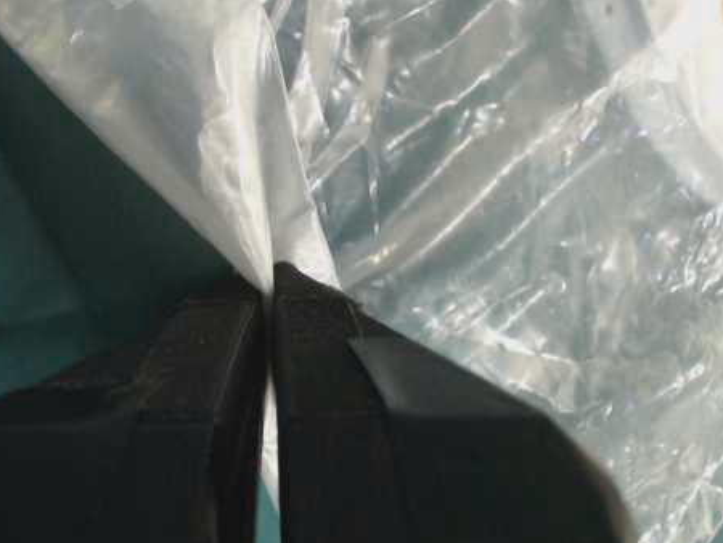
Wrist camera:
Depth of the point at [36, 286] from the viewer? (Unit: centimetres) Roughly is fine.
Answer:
12
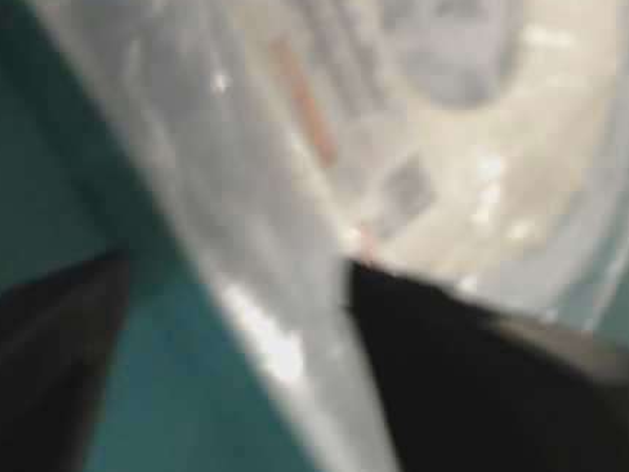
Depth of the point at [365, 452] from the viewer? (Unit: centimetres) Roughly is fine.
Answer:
21
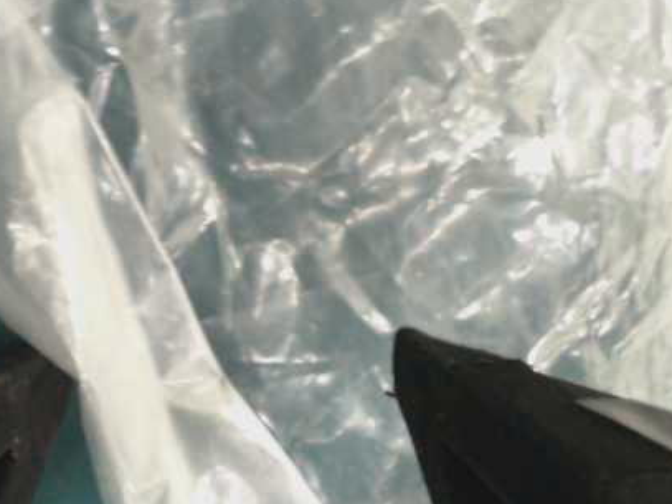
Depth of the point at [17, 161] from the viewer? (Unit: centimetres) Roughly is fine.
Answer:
15
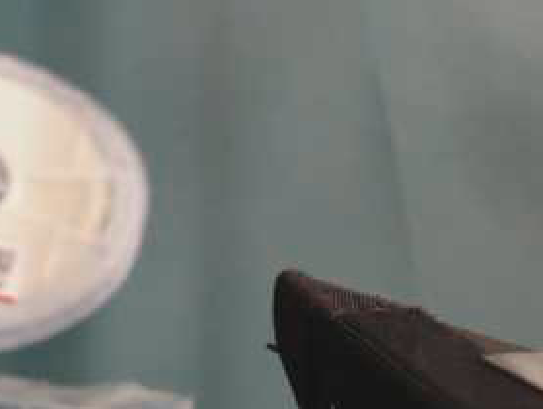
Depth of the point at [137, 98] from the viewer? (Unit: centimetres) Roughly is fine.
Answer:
51
